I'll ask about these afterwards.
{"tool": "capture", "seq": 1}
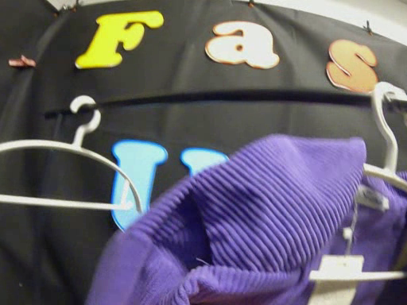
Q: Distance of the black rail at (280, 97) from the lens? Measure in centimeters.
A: 23.7
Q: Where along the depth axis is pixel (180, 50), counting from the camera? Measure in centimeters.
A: 81.4
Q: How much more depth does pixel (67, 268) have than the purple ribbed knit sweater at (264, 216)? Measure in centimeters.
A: 50.5
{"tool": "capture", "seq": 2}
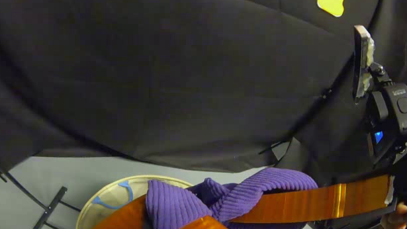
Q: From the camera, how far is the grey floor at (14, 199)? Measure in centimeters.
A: 66.6
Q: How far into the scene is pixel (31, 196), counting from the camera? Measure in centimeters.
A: 50.9
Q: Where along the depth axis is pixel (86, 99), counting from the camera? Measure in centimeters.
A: 64.6
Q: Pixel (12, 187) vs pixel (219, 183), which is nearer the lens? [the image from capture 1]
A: pixel (219, 183)
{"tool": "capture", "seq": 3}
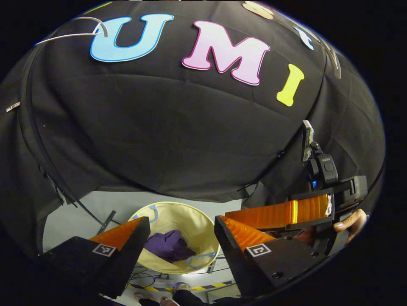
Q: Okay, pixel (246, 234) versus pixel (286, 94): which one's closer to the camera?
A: pixel (246, 234)
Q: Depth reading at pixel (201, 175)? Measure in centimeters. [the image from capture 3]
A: 86.2
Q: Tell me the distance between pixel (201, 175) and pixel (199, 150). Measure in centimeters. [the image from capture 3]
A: 23.4
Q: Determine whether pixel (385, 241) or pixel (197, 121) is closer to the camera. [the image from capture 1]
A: pixel (385, 241)
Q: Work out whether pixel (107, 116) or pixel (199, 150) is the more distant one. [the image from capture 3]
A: pixel (199, 150)
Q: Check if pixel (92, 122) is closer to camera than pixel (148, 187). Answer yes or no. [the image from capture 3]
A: yes
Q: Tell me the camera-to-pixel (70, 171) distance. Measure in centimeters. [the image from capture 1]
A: 72.7
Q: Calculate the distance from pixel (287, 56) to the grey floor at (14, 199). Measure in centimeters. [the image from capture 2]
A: 140.6
